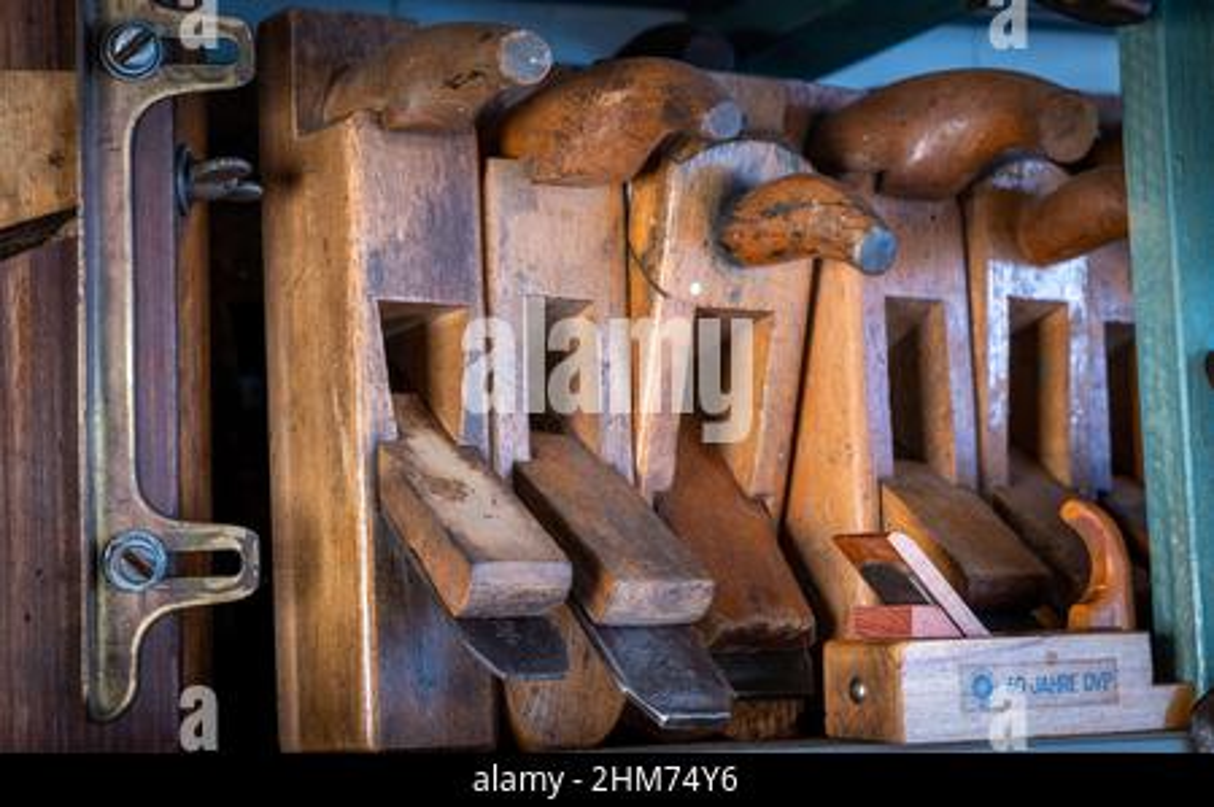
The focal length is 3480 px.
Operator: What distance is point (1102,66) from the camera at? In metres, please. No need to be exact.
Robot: 1.6
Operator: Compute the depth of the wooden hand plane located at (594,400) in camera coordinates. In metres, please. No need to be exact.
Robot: 1.2
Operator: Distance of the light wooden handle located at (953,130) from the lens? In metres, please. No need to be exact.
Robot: 1.3
